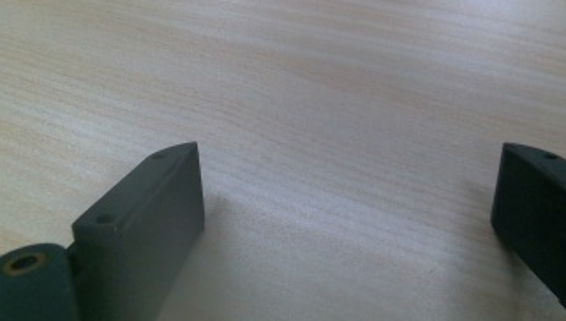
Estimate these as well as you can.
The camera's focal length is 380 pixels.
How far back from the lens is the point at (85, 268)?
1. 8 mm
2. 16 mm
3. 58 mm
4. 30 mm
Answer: 3
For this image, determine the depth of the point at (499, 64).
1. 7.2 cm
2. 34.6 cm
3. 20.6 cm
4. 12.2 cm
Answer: 4
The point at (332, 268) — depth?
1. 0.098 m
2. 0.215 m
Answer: 1
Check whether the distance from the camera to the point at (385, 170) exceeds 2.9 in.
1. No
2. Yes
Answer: 2
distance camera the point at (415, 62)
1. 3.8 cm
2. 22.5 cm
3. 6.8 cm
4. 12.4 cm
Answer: 4
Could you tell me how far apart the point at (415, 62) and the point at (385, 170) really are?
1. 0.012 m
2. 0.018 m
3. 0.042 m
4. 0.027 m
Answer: 3
